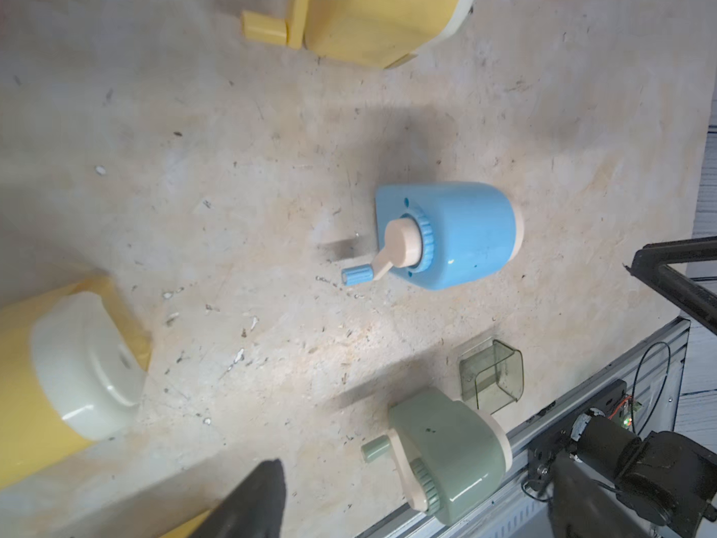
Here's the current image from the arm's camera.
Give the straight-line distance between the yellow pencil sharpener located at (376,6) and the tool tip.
0.165 m, roughly.

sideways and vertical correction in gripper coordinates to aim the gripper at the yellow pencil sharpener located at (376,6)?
It's 0.011 m to the left and 0.116 m up.

